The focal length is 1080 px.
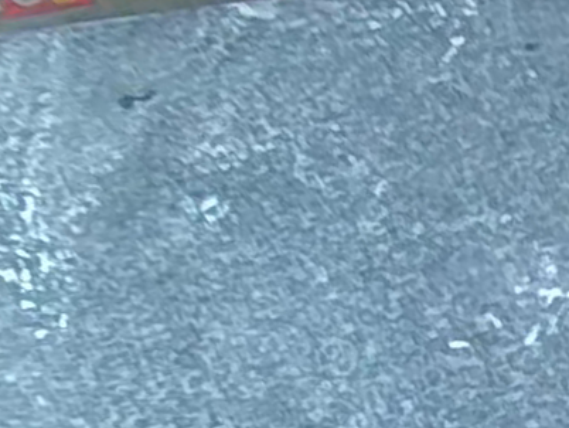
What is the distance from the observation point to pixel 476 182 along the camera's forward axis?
59.3 cm

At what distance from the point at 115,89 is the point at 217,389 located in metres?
0.218

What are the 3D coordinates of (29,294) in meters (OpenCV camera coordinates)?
(-0.131, 0.041, 0.562)

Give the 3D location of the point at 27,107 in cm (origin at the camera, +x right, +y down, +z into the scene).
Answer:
(-15.2, -6.3, 65.0)

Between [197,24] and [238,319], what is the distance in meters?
0.221

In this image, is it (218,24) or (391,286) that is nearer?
(391,286)

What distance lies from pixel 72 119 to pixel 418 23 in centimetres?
22.1

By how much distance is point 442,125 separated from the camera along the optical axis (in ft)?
2.039

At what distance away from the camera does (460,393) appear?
0.512m

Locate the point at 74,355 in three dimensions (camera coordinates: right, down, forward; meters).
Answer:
(-0.103, 0.069, 0.537)

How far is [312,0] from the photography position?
2.253 feet

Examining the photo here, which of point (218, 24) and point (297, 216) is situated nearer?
point (297, 216)

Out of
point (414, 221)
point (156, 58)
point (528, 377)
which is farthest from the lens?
point (156, 58)

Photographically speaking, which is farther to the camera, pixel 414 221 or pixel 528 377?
pixel 414 221

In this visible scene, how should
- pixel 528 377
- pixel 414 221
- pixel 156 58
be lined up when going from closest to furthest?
pixel 528 377 < pixel 414 221 < pixel 156 58

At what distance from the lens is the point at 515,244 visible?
0.565 metres

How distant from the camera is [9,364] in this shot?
53.7 centimetres

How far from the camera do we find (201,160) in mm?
616

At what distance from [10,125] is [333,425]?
0.274 meters

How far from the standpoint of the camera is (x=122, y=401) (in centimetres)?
52.0

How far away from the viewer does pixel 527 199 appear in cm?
58.3

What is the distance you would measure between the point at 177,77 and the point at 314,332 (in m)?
0.201

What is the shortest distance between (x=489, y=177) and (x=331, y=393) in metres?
0.159
